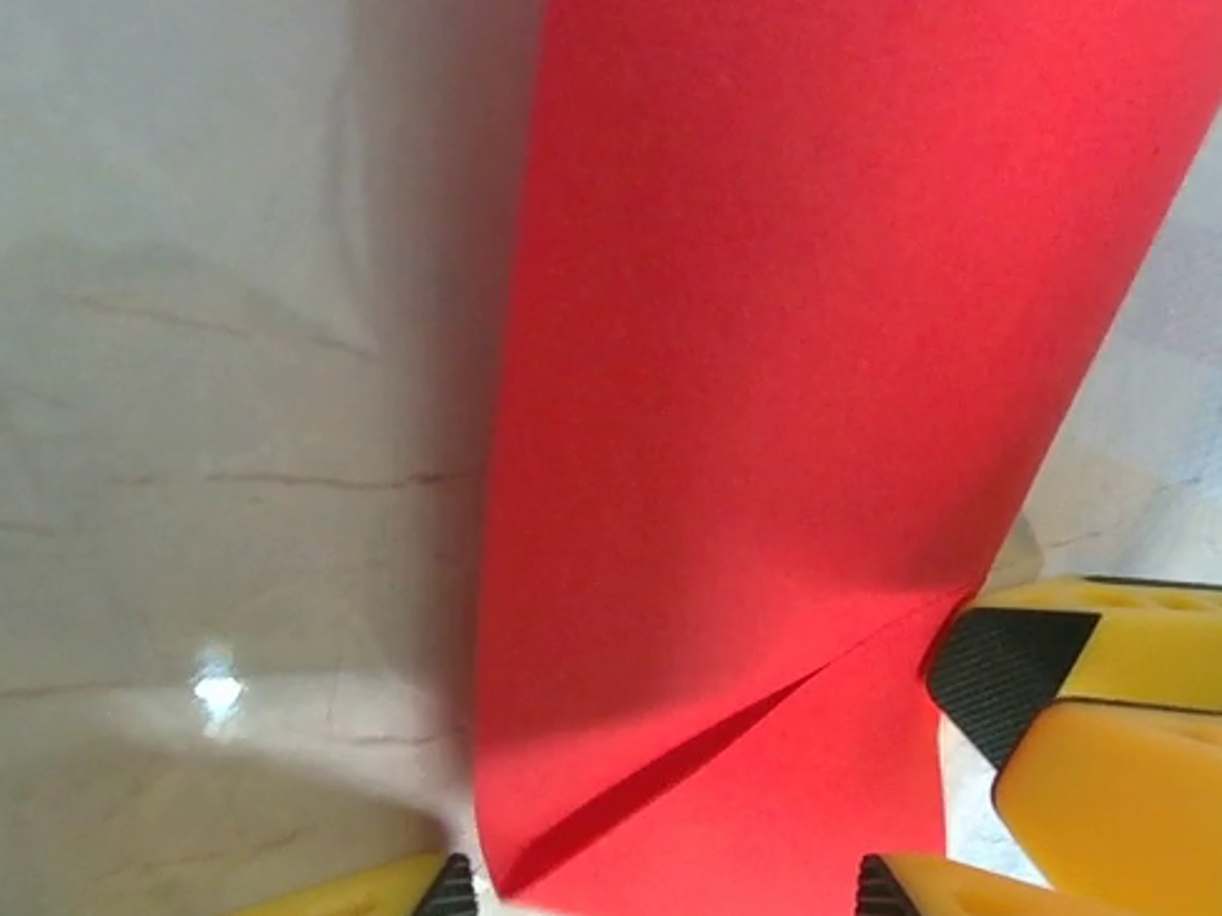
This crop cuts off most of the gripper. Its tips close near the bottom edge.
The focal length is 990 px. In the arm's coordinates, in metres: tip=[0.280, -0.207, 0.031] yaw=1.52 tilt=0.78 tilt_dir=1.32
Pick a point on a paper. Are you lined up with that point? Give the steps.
Paper: pixel (821, 377)
Where the gripper would land if it went straight down: (574, 824)
Gap right in the image: about 0.031 m
Gap up in the image: about 0.040 m
Image right, in the arm's axes = (cos(yaw), sin(yaw)) = (cos(1.52), sin(1.52)) = (0.051, 0.999)
Image up, in the arm's axes = (-sin(yaw), cos(yaw)) = (-0.999, 0.051)
Move = gap right * image right + gap up * image up = 0.031 * (0.051, 0.999) + 0.040 * (-0.999, 0.051) = (-0.038, 0.033) m
New position = tip + move = (0.280, -0.207) + (-0.038, 0.033) = (0.242, -0.174) m
Length of the move = sqrt((-0.038)^2 + 0.033^2) = 0.050 m
Lined up (within 0.02 m)? 0.050 >= 0.02, so no
